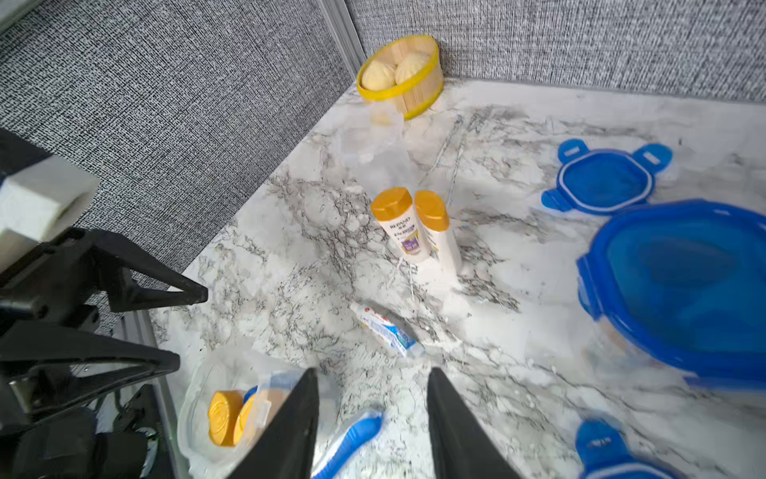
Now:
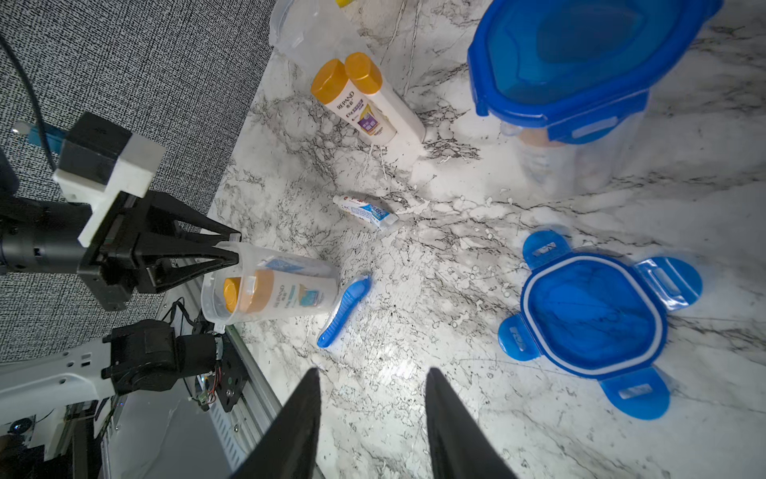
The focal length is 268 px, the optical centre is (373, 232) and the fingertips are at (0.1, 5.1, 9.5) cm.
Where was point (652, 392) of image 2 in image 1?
out of view
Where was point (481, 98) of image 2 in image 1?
[605, 303]
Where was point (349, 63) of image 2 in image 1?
[420, 198]
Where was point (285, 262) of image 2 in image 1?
[289, 377]
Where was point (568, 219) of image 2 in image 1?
[620, 412]
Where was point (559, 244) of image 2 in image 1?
[615, 441]
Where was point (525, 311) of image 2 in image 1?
out of view
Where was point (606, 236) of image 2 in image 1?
[664, 445]
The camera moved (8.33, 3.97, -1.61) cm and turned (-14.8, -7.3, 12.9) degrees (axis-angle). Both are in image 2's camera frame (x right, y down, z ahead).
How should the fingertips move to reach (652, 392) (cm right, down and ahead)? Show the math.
In image 1: out of view, so can't triangulate
Depth by eye ≈ 17.6 cm
Right of the camera ≈ 18.4 cm
Down from the camera ≈ 9.8 cm
From the fingertips = (right, down, depth) − fingertips = (18.4, 9.8, 17.6) − (0.1, 5.1, 9.5) = (18.3, 4.7, 8.1) cm
Between the fingers? no
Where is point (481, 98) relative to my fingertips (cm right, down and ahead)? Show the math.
In image 1: (605, 303)
Lens distortion: small
Without the rotation = (605, 303) rotated by (14.8, 7.3, -12.9) degrees = (673, 174)
Parallax in x = 673 − 481 = 192 px
Pixels from centre = 673 − 373 = 300 px
Depth = (focal length × move right − pixels from centre × move ahead) / parallax = (268 × 8.33 − 300 × (-1.61)) / 192 = (2232.44 − (-483)) / 192 = 2715.44 / 192 = 14.1 cm
Right of the camera ≈ 5.7 cm
Down from the camera ≈ -6.6 cm
From the fingertips = (right, down, depth) − fingertips = (5.7, -6.6, 14.1) − (0.1, 5.1, 9.5) = (5.6, -11.7, 4.6) cm
Between the fingers? no
